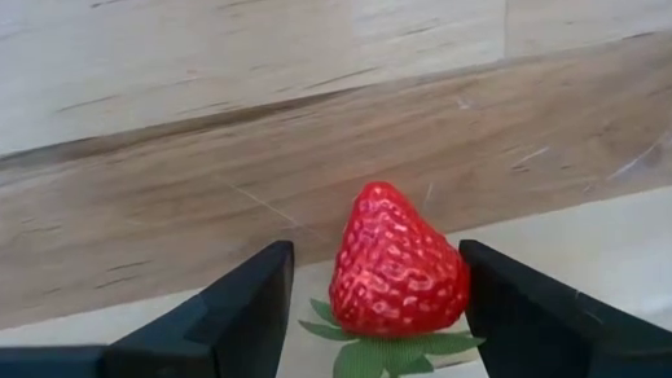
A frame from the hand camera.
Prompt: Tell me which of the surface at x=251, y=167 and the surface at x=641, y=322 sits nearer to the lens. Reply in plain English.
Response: Checking the surface at x=251, y=167 against the surface at x=641, y=322, the one with less depth is the surface at x=641, y=322.

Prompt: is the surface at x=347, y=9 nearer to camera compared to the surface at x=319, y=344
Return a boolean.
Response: True

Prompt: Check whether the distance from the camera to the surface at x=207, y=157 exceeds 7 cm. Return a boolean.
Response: True

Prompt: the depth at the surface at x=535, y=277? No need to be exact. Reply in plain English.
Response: The depth of the surface at x=535, y=277 is 8 cm.

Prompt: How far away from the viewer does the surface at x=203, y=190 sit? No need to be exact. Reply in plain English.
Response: Measured from the camera, the surface at x=203, y=190 is 10 cm away.

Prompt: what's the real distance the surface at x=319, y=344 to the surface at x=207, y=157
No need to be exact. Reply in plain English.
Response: The 3D distance between the surface at x=319, y=344 and the surface at x=207, y=157 comes to 6 cm.

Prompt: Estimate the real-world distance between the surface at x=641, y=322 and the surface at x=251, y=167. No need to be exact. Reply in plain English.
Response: The Euclidean distance from the surface at x=641, y=322 to the surface at x=251, y=167 measures 8 cm.

